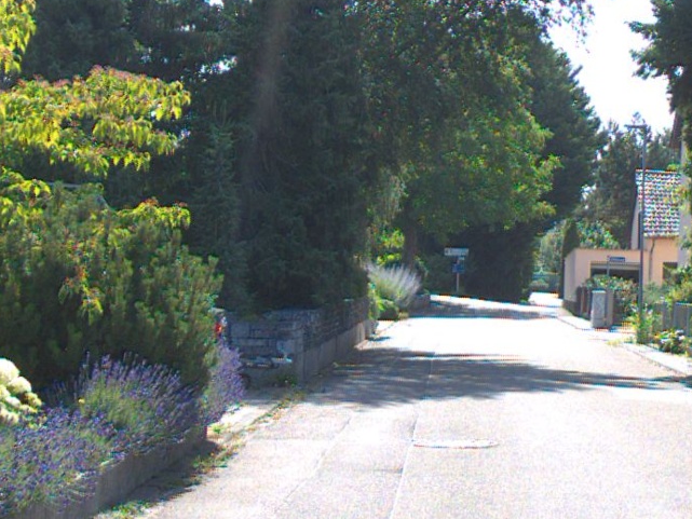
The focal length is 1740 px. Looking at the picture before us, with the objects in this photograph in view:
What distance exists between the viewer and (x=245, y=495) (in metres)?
11.5

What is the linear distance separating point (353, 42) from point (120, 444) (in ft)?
61.0

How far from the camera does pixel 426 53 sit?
33713 millimetres

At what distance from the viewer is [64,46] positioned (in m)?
24.5

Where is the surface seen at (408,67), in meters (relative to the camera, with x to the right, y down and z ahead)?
(1.13, -3.31, 31.46)

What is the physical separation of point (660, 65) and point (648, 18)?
1005 mm

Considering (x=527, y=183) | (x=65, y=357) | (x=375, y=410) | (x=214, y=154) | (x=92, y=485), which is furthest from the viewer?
(x=527, y=183)

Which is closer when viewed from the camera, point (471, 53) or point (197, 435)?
point (197, 435)

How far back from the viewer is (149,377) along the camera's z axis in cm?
1210

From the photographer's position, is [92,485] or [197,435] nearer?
[92,485]

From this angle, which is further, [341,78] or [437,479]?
[341,78]

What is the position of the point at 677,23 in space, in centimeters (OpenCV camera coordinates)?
(614, -419, 3209)

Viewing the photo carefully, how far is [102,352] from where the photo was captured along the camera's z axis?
12289 mm

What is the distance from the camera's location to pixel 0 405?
10.0m

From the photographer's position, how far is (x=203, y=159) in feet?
91.0

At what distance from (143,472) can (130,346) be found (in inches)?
40.7

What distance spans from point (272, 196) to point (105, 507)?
17.3 meters

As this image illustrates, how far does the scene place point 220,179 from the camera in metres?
25.2

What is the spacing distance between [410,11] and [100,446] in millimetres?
23716

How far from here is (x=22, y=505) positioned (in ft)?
27.4

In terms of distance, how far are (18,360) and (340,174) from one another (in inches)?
704

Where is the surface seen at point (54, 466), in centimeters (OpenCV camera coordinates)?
(-142, 97, 859)

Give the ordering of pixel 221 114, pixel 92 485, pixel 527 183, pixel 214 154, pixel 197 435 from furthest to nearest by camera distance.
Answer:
pixel 527 183
pixel 214 154
pixel 221 114
pixel 197 435
pixel 92 485
